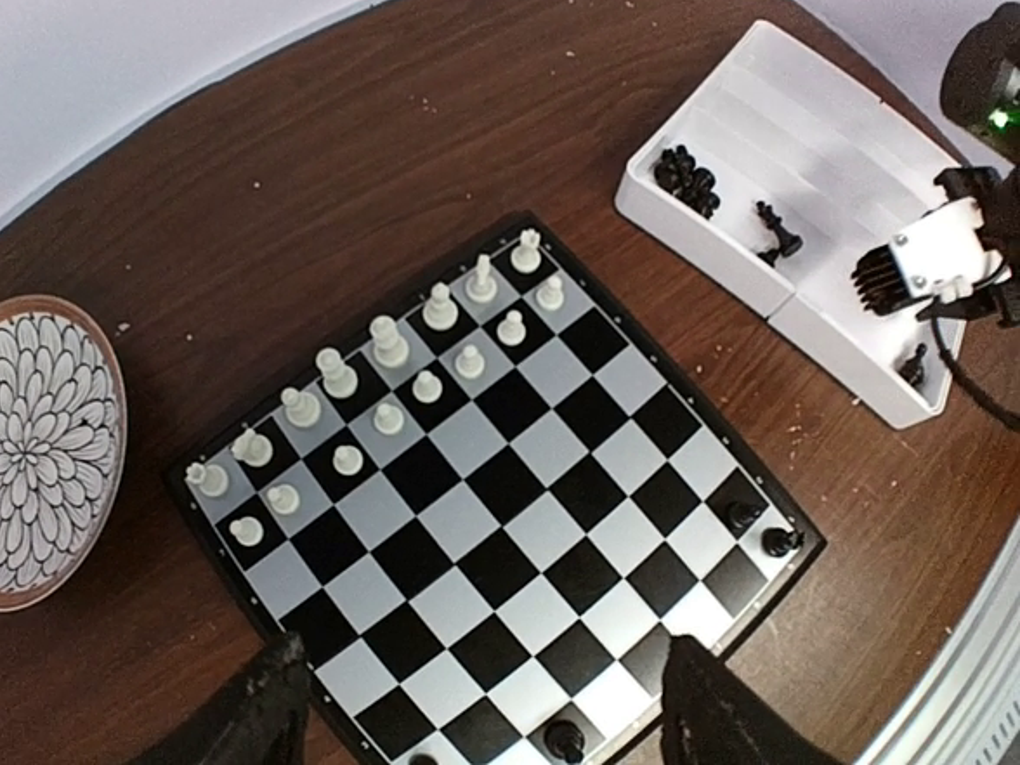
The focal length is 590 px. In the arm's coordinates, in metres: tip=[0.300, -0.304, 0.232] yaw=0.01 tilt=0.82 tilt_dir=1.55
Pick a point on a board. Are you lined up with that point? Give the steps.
Board: pixel (486, 587)
Going straight down, the gripper lands at: (472, 622)
Offset right in the picture: about 0.007 m
Offset up in the picture: about 0.018 m
Picture right, in the arm's axes = (cos(yaw), sin(yaw)) = (cos(0.01), sin(0.01)) = (1.000, 0.010)
Picture up, in the arm's axes = (-sin(yaw), cos(yaw)) = (-0.010, 1.000)
Move = offset right * picture right + offset up * picture up = 0.007 * (1.000, 0.010) + 0.018 * (-0.010, 1.000) = (0.007, 0.018) m
Target = tip + move = (0.300, -0.304) + (0.007, 0.018) = (0.307, -0.286) m
Distance to move = sqrt(0.007^2 + 0.018^2) = 0.019 m
Lined up (within 0.02 m)? 0.019 < 0.02, so yes
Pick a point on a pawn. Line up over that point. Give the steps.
Pawn: pixel (512, 332)
Going straight down, the gripper lands at: (472, 622)
Offset right in the picture: about 0.021 m
Offset up in the picture: about 0.157 m
Picture right, in the arm's axes = (cos(yaw), sin(yaw)) = (cos(0.01), sin(0.01)) = (1.000, 0.010)
Picture up, in the arm's axes = (-sin(yaw), cos(yaw)) = (-0.010, 1.000)
Move = offset right * picture right + offset up * picture up = 0.021 * (1.000, 0.010) + 0.157 * (-0.010, 1.000) = (0.019, 0.157) m
Target = tip + move = (0.300, -0.304) + (0.019, 0.157) = (0.319, -0.147) m
Distance to move = sqrt(0.019^2 + 0.157^2) = 0.158 m
Already lined up (within 0.02 m)? 0.158 >= 0.02, so no
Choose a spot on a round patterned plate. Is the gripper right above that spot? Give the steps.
Round patterned plate: pixel (19, 413)
Going straight down, the gripper lands at: (472, 622)
Offset right in the picture: about -0.311 m
Offset up in the picture: about 0.100 m
Picture right, in the arm's axes = (cos(yaw), sin(yaw)) = (cos(0.01), sin(0.01)) = (1.000, 0.010)
Picture up, in the arm's axes = (-sin(yaw), cos(yaw)) = (-0.010, 1.000)
Move = offset right * picture right + offset up * picture up = -0.311 * (1.000, 0.010) + 0.100 * (-0.010, 1.000) = (-0.312, 0.097) m
Target = tip + move = (0.300, -0.304) + (-0.312, 0.097) = (-0.012, -0.207) m
Distance to move = sqrt((-0.312)^2 + 0.097^2) = 0.327 m
Lined up (within 0.02 m)? 0.327 >= 0.02, so no
